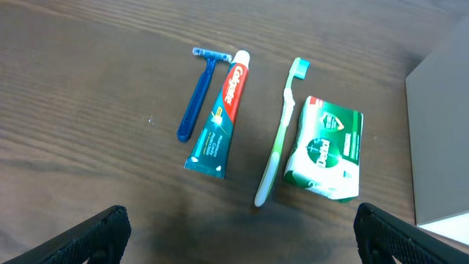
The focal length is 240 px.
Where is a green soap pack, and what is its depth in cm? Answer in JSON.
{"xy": [323, 165], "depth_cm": 18.8}
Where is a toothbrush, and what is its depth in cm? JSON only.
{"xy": [300, 65], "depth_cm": 27.9}
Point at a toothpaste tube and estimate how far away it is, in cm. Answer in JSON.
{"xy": [207, 160], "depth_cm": 20.3}
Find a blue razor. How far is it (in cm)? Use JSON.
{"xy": [214, 56], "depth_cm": 27.2}
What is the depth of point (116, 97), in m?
0.24
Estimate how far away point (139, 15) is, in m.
0.31
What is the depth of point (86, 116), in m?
0.22
